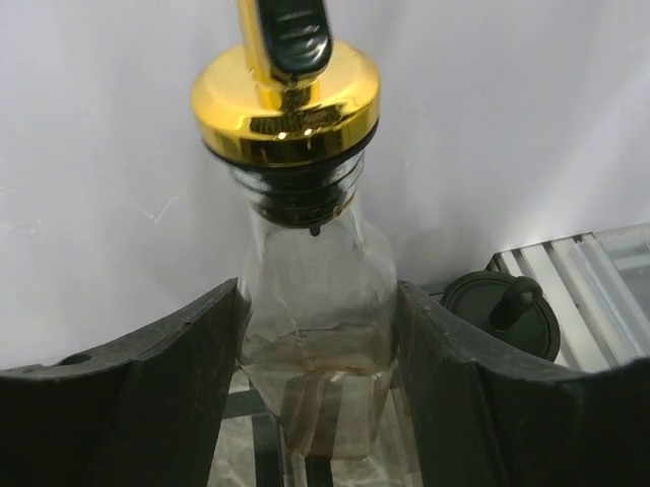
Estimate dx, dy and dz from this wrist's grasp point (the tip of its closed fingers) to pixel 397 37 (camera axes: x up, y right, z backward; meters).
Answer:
(0.102, 0.032, -0.013)

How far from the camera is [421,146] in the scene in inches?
8.64

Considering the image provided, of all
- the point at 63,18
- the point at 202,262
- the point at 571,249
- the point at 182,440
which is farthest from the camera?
the point at 571,249

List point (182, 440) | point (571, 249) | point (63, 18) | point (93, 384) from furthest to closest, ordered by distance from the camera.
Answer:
point (571, 249), point (63, 18), point (182, 440), point (93, 384)

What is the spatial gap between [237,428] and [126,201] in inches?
7.04

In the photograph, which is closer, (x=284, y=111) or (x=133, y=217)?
(x=284, y=111)

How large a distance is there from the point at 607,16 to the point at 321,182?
0.18 m

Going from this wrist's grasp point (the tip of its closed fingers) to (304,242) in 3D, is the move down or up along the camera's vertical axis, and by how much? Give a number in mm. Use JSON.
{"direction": "up", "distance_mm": 18}

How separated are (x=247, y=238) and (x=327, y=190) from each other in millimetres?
175

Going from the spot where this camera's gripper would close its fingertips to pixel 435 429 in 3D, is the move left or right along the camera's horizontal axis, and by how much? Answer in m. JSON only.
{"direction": "right", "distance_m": 0.030}

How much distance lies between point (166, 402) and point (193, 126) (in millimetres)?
126

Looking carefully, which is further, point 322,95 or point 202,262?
point 202,262

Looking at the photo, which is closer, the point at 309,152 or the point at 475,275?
the point at 309,152

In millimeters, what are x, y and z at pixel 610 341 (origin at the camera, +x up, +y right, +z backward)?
(-78, 216, -307)

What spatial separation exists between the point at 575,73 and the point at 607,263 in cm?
20.9

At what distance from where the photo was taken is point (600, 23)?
0.18 meters

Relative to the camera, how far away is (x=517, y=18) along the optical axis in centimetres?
16.7

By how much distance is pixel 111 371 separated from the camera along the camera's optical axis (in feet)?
0.22

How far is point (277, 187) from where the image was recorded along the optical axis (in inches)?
3.20

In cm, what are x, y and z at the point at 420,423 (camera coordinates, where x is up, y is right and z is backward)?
(-5.1, 2.4, -11.0)

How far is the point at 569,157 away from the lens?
259mm

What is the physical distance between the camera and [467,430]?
71mm

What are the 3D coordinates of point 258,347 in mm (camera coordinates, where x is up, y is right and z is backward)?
(-36, -25, -135)

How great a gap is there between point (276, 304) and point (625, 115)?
0.791ft

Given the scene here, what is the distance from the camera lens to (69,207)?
19.8cm

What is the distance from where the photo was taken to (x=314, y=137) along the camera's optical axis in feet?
0.24

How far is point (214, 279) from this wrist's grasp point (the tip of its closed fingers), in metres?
0.15
